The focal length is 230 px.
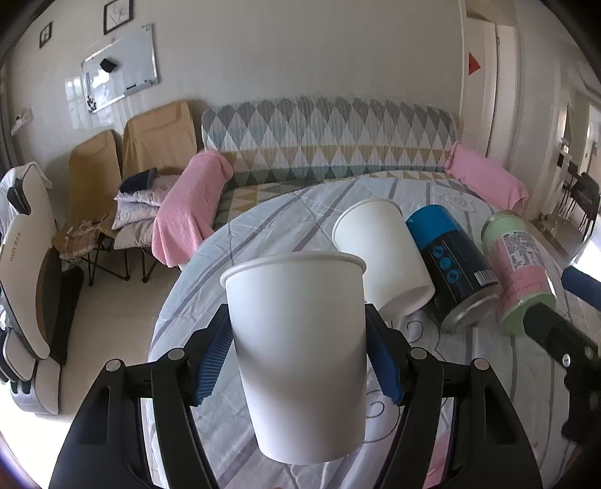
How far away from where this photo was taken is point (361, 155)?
1.182 m

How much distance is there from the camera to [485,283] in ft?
0.413

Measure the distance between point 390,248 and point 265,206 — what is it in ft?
0.659

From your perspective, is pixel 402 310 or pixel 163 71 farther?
pixel 163 71

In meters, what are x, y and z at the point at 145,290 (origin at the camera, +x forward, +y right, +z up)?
(1.141, -0.882, -0.251)

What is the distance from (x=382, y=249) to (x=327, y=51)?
138.5 cm

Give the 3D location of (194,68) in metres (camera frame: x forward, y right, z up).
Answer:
(0.925, -0.572, 1.019)

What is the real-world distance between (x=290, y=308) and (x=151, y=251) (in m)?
1.312

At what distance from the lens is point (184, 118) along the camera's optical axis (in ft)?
3.418

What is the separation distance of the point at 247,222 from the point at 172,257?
0.568 metres

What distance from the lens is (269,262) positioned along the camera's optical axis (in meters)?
0.085

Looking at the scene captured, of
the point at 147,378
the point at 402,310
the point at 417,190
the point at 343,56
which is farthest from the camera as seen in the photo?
the point at 343,56

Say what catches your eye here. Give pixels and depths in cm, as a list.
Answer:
- white paper cup (301, 339): 7.7 cm

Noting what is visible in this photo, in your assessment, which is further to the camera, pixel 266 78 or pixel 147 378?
pixel 266 78

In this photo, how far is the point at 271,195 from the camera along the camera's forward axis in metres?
1.075

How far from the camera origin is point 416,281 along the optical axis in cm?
14.5

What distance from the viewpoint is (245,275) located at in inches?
3.44

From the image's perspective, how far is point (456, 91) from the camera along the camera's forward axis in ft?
3.655
